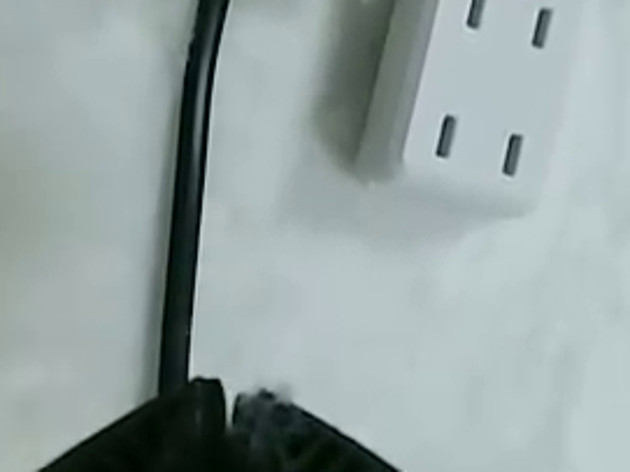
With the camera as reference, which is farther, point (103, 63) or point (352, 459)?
point (103, 63)

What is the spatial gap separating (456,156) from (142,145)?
5.4cm

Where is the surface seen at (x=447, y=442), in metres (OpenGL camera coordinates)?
(0.025, -0.038, -0.193)

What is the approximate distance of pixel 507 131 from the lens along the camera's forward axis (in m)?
0.174

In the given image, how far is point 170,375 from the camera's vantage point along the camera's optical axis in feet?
0.589

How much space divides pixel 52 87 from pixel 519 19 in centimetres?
7.9

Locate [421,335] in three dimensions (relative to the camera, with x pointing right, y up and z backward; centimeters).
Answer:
(2.0, -1.8, -19.3)

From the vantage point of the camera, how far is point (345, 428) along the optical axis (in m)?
0.190

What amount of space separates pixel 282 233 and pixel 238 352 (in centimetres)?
2.3

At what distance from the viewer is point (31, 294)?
7.06 inches

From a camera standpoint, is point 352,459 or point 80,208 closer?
point 352,459

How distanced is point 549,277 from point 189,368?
69mm

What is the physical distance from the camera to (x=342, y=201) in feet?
0.623

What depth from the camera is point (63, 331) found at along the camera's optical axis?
0.180 m

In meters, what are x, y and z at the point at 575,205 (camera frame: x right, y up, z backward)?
(0.049, 0.006, -0.199)

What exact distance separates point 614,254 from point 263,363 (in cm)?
7.0

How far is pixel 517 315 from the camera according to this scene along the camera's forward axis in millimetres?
196

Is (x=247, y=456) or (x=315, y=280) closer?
(x=247, y=456)

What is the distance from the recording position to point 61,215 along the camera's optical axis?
0.592ft

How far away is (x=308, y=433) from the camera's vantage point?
0.407ft

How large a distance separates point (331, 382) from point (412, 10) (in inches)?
2.63
